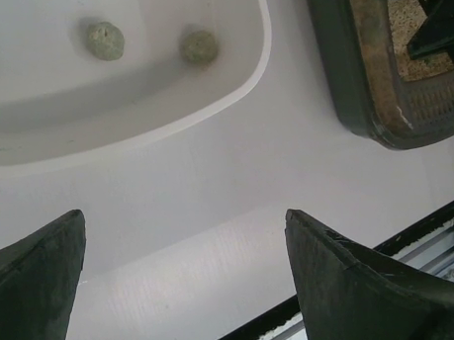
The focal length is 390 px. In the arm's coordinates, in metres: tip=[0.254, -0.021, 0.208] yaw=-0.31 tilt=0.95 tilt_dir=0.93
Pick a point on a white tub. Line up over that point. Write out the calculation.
White tub: pixel (14, 102)
Spot straight below the gripper: (91, 193)
Offset right in the picture ≈ -0.060 m
Offset up in the picture ≈ 0.074 m
Picture right, in the arm's axes = (cos(yaw), sin(yaw)) = (cos(-0.31), sin(-0.31)) = (0.952, -0.305)
Picture up, in the arm's axes = (-sin(yaw), cos(yaw)) = (0.305, 0.952)
Move = offset right × picture right + offset up × picture up = -0.060 × (0.952, -0.305) + 0.074 × (0.305, 0.952) = (-0.035, 0.089) m
Target = tip + move = (0.254, -0.021) + (-0.035, 0.089) = (0.219, 0.068) m
Length of the move = √((-0.035)² + 0.089²) = 0.096 m
Lined up already (within 0.02 m)? 0.096 ≥ 0.02, so no
